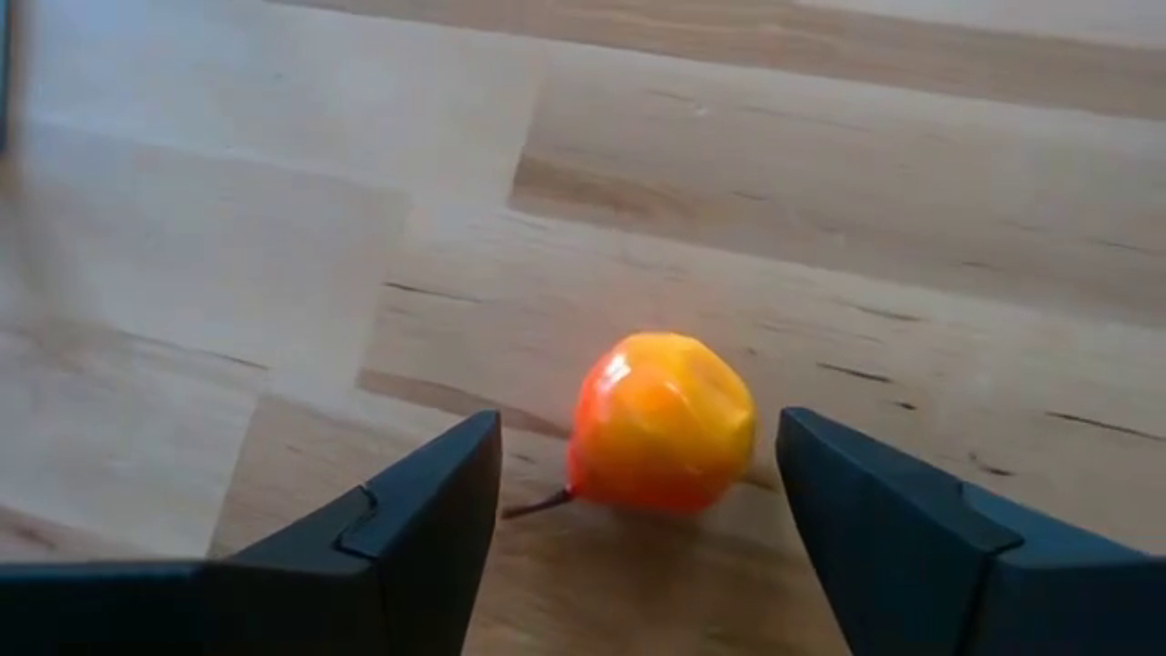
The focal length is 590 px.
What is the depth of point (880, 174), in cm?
12.4
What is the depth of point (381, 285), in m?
0.132
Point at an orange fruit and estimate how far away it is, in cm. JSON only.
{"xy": [664, 423], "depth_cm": 9.0}
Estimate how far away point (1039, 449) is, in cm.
10.9
